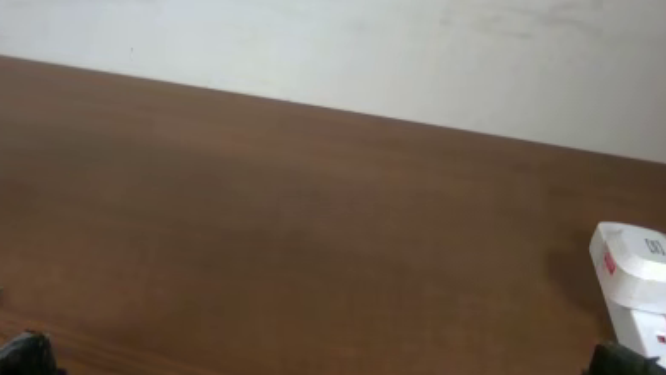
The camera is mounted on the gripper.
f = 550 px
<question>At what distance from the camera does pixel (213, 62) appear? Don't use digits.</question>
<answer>six hundred thirty-one millimetres</answer>
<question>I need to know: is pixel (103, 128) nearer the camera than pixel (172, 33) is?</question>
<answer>yes</answer>
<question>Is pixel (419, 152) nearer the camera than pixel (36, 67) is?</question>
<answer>yes</answer>
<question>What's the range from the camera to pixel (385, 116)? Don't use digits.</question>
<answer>six hundred twenty-six millimetres</answer>
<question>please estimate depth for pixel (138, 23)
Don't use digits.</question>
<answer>six hundred twenty-four millimetres</answer>
